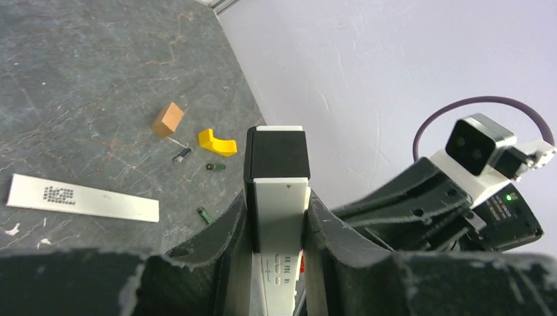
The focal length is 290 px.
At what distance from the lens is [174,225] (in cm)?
38.4

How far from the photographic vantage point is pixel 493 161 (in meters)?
0.237

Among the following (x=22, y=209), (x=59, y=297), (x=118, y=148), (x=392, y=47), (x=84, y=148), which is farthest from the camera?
(x=392, y=47)

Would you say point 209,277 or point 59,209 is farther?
point 59,209

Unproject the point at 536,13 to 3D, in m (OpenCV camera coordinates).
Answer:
(0.529, -0.296, 0.579)

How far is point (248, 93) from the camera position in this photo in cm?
75.8

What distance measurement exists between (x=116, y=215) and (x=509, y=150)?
0.385 m

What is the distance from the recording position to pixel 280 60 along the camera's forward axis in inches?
30.72

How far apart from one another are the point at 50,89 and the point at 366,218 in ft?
1.131

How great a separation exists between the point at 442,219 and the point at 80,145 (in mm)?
368

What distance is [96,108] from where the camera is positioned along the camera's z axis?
34.7 cm

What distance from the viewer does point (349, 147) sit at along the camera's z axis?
0.772 m

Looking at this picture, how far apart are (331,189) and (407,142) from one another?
238 millimetres

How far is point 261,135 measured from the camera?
110 millimetres

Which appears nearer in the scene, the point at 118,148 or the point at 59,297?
the point at 59,297

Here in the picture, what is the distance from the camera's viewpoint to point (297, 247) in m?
0.125

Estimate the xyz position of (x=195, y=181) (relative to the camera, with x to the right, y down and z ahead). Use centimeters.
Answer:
(-13.0, 3.6, 45.5)

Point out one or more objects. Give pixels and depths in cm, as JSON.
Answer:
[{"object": "long white bar", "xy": [82, 199], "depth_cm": 29.2}, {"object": "remote control", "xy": [279, 188], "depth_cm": 10.0}, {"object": "brown block", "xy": [168, 119], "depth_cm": 41.4}]
